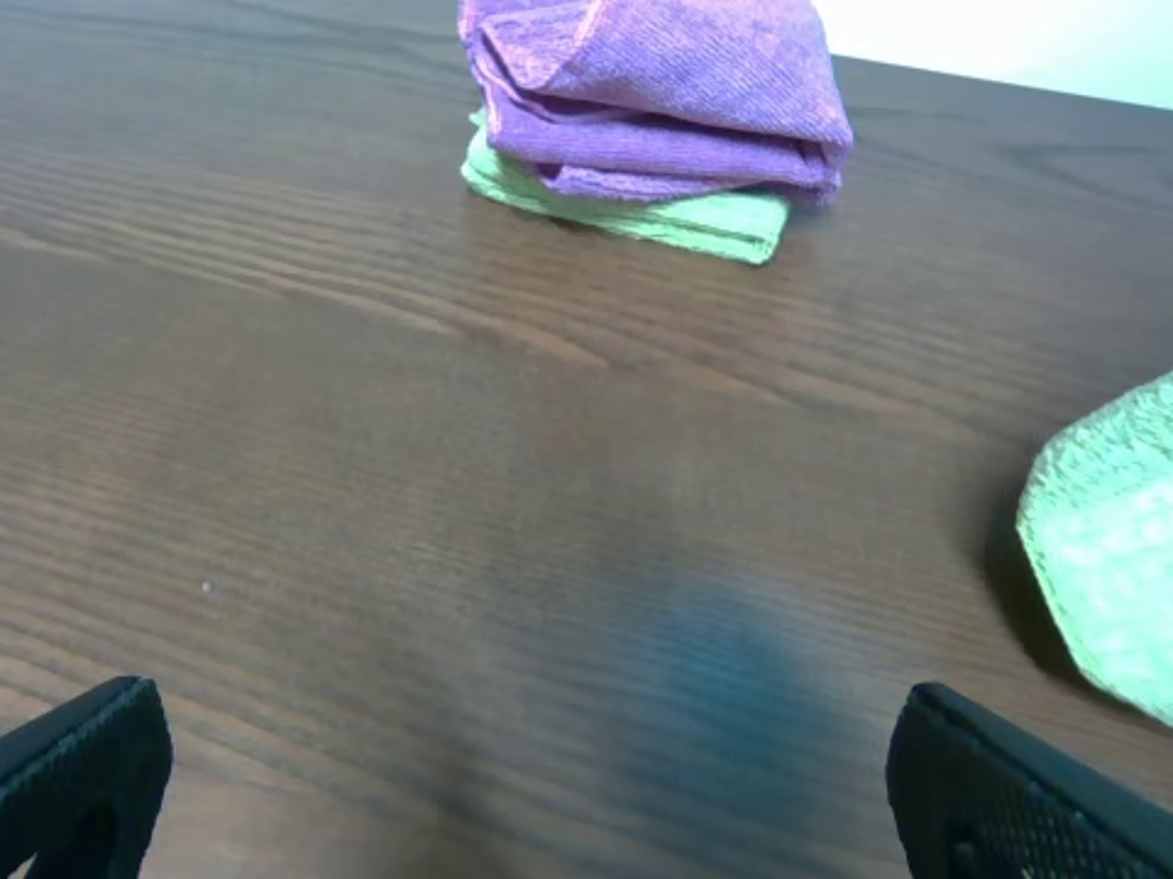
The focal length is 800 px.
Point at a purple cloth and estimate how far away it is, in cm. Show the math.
Position in the image: (658, 98)
Edges: (487, 100), (839, 100)
Size in pixels = 839 - 487 = 352 px
True size ≈ 14.2 cm
Depth = focal length × true size / size in pixels = 800 × 14.2 / 352 = 32.3 cm
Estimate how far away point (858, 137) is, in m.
0.46
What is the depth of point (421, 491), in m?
0.27
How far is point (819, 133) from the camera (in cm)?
32.0
